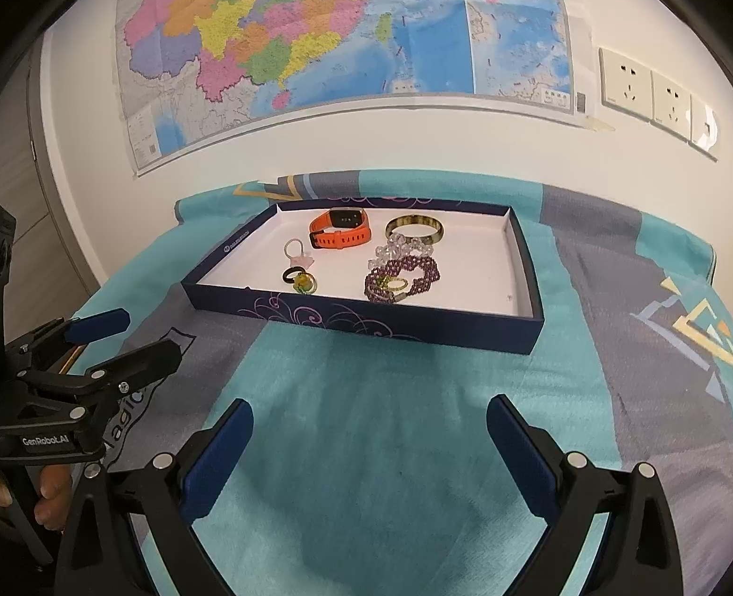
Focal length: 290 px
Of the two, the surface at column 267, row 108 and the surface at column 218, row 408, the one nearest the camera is the surface at column 218, row 408.
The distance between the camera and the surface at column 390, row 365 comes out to 17.4 cm.
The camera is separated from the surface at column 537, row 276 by 22.7 cm.
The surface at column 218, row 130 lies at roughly 41.1 cm from the camera.
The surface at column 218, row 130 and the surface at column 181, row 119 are 11.4 cm apart.
